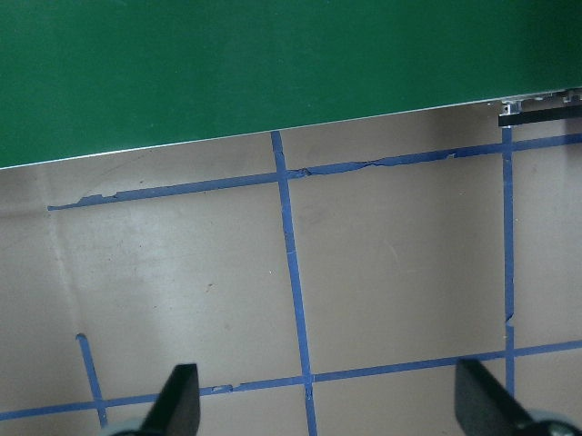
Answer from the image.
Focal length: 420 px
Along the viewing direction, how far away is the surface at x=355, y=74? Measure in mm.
The camera is 355 mm from the surface at x=355, y=74.
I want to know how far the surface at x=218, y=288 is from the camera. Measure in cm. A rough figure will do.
It's about 47 cm away.
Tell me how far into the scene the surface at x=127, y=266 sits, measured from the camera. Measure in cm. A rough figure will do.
I'd estimate 46 cm.
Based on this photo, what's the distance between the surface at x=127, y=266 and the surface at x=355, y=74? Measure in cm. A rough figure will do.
31 cm or so.
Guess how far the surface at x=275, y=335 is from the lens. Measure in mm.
Around 483 mm.
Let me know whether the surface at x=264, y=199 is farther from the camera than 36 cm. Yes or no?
yes
